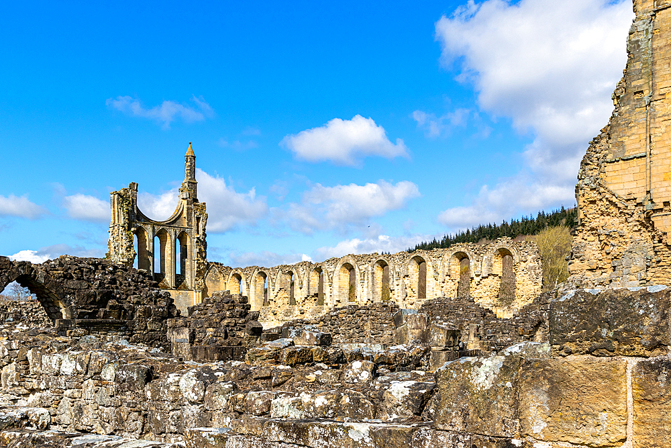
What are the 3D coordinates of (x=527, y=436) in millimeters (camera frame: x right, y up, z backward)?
(736, -811, -2023)

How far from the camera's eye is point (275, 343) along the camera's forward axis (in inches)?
248

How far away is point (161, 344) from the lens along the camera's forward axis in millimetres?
11562

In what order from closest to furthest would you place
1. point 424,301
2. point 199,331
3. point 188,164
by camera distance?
1. point 199,331
2. point 424,301
3. point 188,164

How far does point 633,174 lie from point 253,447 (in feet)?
42.4

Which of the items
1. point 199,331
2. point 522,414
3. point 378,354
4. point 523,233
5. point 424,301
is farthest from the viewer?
point 523,233

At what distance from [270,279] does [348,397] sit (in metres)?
30.9

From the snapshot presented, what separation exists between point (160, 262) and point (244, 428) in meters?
36.0

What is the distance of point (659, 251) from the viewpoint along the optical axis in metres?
12.1

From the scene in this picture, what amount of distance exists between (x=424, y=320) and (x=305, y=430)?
9.84 metres

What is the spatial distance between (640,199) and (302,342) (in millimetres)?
9505

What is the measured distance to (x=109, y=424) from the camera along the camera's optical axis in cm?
447

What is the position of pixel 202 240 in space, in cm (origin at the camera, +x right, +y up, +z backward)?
(-955, -120, -3791)

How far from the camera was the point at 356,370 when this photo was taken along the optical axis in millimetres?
4465

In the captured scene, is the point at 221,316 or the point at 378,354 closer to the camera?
the point at 378,354

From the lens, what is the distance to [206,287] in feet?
121

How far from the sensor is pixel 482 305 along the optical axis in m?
23.1

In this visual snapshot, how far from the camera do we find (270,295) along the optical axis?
109 ft

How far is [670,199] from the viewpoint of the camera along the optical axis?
12.1 meters

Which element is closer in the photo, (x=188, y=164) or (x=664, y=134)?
(x=664, y=134)

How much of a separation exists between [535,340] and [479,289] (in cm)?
1082

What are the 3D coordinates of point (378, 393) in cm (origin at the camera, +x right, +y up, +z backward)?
(24, -95, -297)

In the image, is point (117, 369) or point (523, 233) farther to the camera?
point (523, 233)
